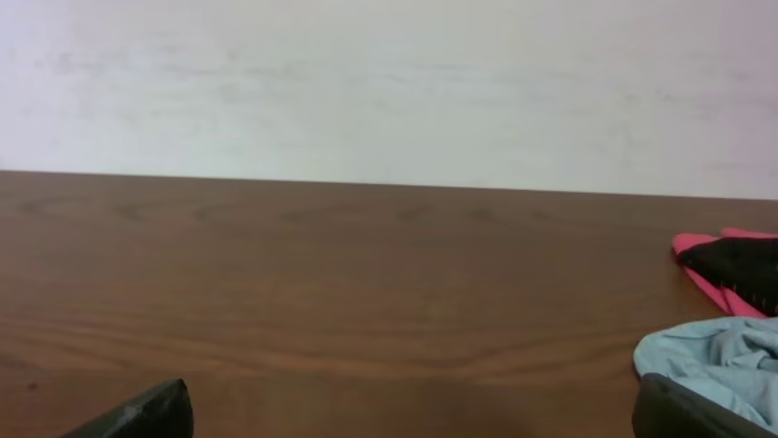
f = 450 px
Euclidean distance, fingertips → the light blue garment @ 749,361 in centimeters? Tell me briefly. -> approx 30.6 cm
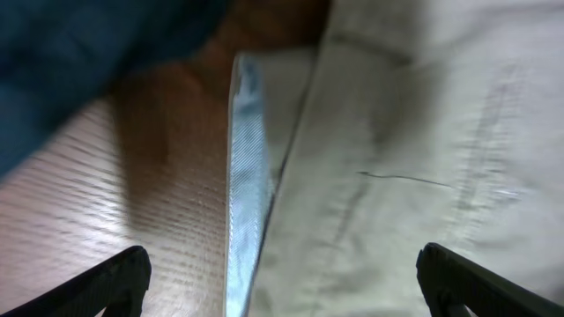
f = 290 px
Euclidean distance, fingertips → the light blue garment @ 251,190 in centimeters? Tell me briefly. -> approx 5.0 cm
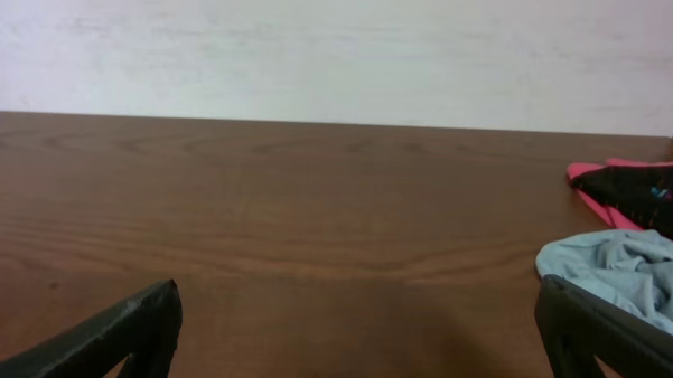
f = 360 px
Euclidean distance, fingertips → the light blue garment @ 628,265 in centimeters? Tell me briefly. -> approx 30.8 cm
